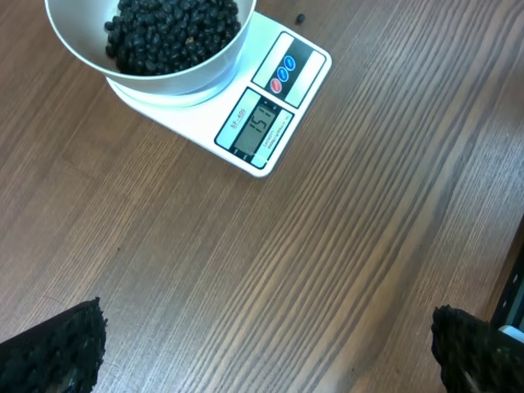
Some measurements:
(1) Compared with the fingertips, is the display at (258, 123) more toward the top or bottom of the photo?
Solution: Top.
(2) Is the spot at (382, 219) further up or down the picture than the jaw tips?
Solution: Up.
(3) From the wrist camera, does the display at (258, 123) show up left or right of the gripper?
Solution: Left.
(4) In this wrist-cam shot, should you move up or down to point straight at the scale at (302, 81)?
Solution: Up.
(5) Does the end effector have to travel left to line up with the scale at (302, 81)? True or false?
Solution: False.
